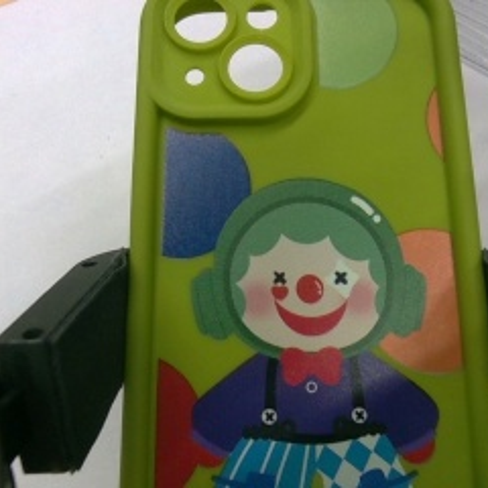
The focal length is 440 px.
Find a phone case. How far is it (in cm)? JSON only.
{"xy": [310, 375], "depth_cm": 8.1}
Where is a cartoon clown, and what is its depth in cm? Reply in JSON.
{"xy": [316, 415], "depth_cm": 8.0}
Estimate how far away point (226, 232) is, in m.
0.087
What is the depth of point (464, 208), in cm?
8.7
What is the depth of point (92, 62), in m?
0.265
